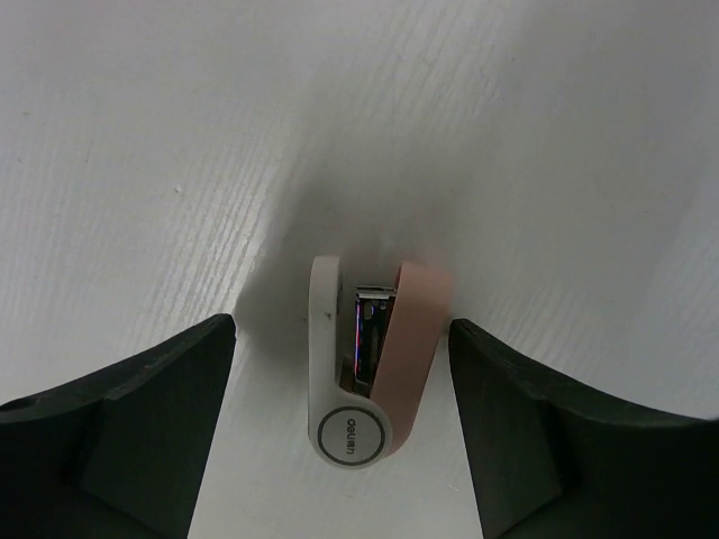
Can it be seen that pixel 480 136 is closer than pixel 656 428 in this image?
No

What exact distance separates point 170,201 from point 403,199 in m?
0.077

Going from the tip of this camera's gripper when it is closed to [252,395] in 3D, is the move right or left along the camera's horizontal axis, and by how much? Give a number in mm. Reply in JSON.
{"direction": "left", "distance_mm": 32}

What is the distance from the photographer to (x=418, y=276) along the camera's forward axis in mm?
135

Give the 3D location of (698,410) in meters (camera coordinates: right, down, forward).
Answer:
(0.121, 0.047, 0.153)

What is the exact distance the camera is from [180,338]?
0.119 m

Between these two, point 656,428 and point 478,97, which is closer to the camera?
point 656,428

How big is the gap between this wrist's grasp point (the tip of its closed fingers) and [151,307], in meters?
0.067

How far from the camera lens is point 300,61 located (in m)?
0.132

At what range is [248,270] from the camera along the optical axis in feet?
0.489

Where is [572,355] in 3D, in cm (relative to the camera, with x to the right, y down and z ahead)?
(7.5, 2.7, 15.0)

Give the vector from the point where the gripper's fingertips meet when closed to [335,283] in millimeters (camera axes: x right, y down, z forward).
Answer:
(0, -15, -19)

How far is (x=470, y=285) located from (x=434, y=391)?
4.0 cm

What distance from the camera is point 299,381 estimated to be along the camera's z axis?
6.23 inches

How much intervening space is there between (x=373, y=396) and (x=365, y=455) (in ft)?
0.066

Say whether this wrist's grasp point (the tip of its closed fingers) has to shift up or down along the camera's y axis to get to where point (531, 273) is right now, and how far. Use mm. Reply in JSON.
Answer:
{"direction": "up", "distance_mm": 18}

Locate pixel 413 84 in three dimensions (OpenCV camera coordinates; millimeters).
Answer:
(18, -58, 132)

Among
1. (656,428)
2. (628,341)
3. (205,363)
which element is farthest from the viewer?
(628,341)

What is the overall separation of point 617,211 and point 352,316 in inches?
3.58

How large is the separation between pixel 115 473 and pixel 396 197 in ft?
0.340

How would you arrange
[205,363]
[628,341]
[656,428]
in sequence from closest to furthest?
[656,428] → [205,363] → [628,341]

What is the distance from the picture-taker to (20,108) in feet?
0.456

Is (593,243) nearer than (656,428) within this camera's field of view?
No

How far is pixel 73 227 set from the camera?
5.84 inches

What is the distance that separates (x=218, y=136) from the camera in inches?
5.45

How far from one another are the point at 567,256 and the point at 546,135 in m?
0.039

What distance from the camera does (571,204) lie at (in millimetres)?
138
